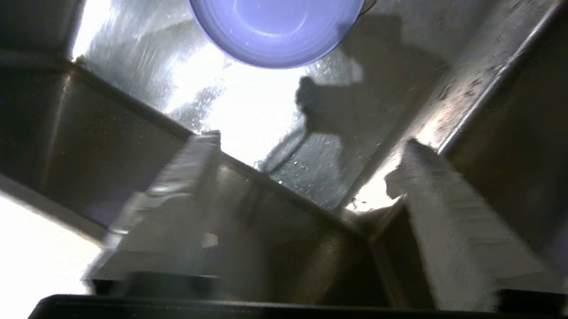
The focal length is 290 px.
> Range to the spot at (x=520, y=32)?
32.1 centimetres
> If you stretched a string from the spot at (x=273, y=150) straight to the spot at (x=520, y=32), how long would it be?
31.9 centimetres
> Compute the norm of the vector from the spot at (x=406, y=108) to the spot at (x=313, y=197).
16.6 centimetres
